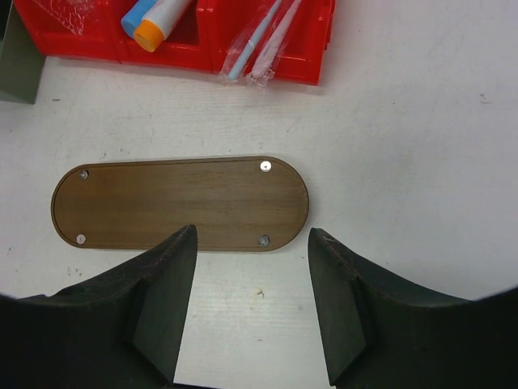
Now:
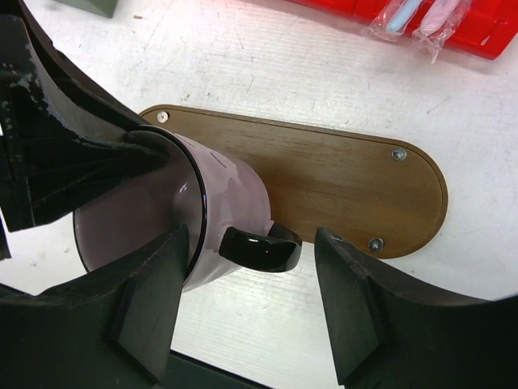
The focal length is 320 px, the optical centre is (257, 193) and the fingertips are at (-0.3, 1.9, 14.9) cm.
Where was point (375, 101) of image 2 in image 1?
[247, 130]
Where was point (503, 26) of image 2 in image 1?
[310, 62]
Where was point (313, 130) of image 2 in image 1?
[200, 162]
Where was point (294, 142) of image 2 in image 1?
[187, 173]
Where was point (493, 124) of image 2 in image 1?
[335, 130]
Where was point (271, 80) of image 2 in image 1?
[167, 130]
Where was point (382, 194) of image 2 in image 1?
[260, 200]
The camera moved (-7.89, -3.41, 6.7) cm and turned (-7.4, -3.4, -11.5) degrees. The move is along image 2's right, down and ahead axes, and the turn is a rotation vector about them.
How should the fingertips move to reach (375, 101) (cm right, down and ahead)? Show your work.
In image 1: (247, 130)
Lens distortion: small
Without the rotation = (247, 130) rotated by (7.4, 3.4, 11.5) degrees = (283, 87)
Shift in x = 283 - 375 = -92 px
Pixels from centre = 283 - 257 = 26 px
Depth = (focal length * move right - pixels from centre * move ahead) / shift = (320 * (-7.89) - 26 * 6.7) / (-92) = (-2524.8 - 174.2) / (-92) = -2699 / (-92) = 29.3 cm
Right of the camera = (x - centre x) * depth / focal length = (375 - 257) * 29.3 / 320 = 10.8 cm
Down from the camera = (y - centre y) * depth / focal length = (101 - 193) * 29.3 / 320 = -8.4 cm
Offset = (right, down, depth) - fingertips = (10.8, -8.4, 29.3) - (-0.3, 1.9, 14.9) = (11.1, -10.3, 14.4) cm
Would closing now pinch that exact spot? no
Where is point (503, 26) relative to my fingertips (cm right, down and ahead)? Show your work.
In image 1: (310, 62)
Lens distortion: small
Without the rotation = (310, 62) rotated by (7.4, 3.4, 11.5) degrees = (365, 25)
Shift in x = 365 - 503 = -138 px
Pixels from centre = 365 - 257 = 108 px
Depth = (focal length * move right - pixels from centre * move ahead) / shift = (320 * (-7.89) - 108 * 6.7) / (-138) = (-2524.8 - 723.6) / (-138) = -3248.4 / (-138) = 23.5 cm
Right of the camera ~ 18.3 cm
Down from the camera ~ -12.4 cm
Offset = (right, down, depth) - fingertips = (18.3, -12.4, 23.5) - (-0.3, 1.9, 14.9) = (18.6, -14.3, 8.6) cm
Would closing now pinch that exact spot? no
